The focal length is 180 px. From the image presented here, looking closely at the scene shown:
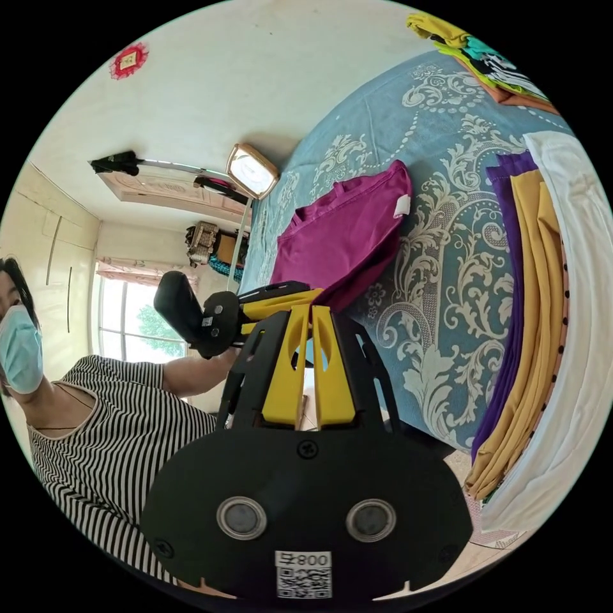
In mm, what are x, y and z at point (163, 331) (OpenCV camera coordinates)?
(-3550, 496, 3493)

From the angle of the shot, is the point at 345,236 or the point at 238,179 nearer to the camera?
the point at 345,236

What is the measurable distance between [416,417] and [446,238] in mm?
307

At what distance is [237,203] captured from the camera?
2.169 metres

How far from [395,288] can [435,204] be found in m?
0.185

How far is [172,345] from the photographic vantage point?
143.74 inches

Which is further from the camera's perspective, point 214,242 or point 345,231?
point 214,242

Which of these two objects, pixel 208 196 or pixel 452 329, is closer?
pixel 452 329

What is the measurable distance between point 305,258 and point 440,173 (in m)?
0.497

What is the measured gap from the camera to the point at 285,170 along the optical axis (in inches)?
42.26

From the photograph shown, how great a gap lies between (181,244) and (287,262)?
392.9 centimetres

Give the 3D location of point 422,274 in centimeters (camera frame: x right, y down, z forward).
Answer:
(20.0, -6.5, 27.4)

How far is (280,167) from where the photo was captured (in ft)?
3.877

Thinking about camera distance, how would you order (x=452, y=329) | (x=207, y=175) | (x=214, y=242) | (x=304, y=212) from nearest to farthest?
1. (x=452, y=329)
2. (x=304, y=212)
3. (x=207, y=175)
4. (x=214, y=242)

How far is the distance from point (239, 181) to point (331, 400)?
6.372 feet

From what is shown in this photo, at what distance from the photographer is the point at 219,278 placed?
154.47 inches

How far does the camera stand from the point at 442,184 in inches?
9.08

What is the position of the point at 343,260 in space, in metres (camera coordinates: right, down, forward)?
(0.093, -0.135, 0.457)

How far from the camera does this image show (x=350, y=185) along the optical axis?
1.435ft

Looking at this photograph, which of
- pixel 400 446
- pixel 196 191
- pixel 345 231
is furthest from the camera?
pixel 196 191

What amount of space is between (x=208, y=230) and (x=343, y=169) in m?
3.083

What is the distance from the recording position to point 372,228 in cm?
37.8

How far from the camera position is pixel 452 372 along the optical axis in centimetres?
20.2
